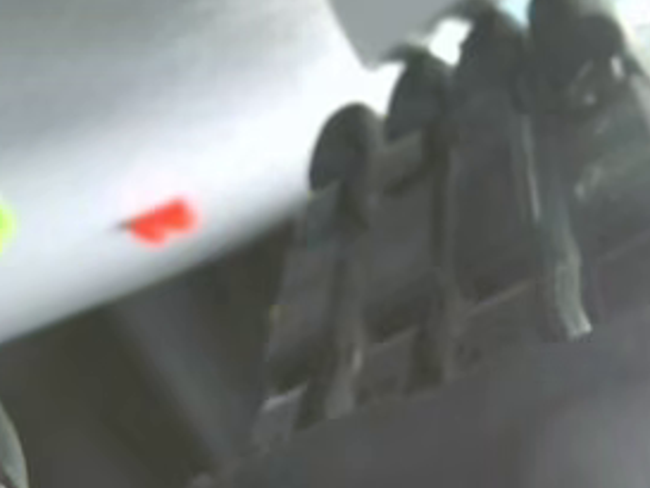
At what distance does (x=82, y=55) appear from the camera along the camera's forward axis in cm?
19.4

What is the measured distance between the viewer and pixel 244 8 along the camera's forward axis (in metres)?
0.21

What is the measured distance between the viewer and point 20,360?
69.6 centimetres

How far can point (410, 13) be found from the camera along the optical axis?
0.564 ft

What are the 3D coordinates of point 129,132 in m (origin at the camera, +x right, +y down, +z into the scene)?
(-0.066, -0.038, 0.270)

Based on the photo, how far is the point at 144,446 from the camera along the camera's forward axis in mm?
718

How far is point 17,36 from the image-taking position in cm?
16.9

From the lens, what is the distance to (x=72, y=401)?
2.313ft

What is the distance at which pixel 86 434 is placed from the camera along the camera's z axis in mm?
701

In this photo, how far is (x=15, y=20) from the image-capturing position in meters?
0.16
